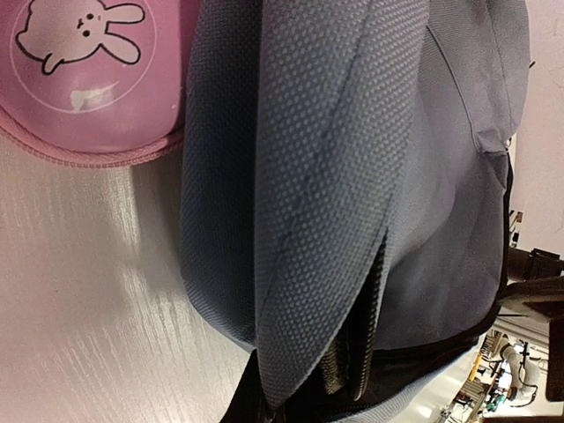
Question: Please give distance of the spot at pixel x=414, y=71 from the spot at pixel x=237, y=213.
a) 5.2 cm
b) 3.3 cm
Answer: a) 5.2 cm

Question: Quick check: how far is the spot at pixel x=227, y=262 from the spot at pixel x=130, y=200?
a) 18.1 cm
b) 2.0 cm
c) 8.7 cm
d) 4.1 cm
Answer: d) 4.1 cm

Question: Tell me the distance from the viewpoint to the spot at pixel x=237, y=213.
a) 35.9 cm
b) 7.5 cm
c) 3.4 cm
d) 16.4 cm
Answer: b) 7.5 cm

Question: Measure how far the spot at pixel x=214, y=162 and the spot at pixel x=408, y=312 are from each other.
a) 14.7 cm
b) 41.9 cm
c) 24.8 cm
Answer: a) 14.7 cm

Question: The spot at pixel x=214, y=162 — depth?
a) 5.1 cm
b) 7.1 cm
c) 3.6 cm
d) 2.6 cm
Answer: b) 7.1 cm

Question: For this image, is the spot at pixel x=161, y=347 less than 5 cm away from the camera?
a) Yes
b) No
Answer: b) No

Question: Out of the spot at pixel x=408, y=312 and the spot at pixel x=414, y=71, which is closer in?
a) the spot at pixel x=408, y=312
b) the spot at pixel x=414, y=71
Answer: b) the spot at pixel x=414, y=71

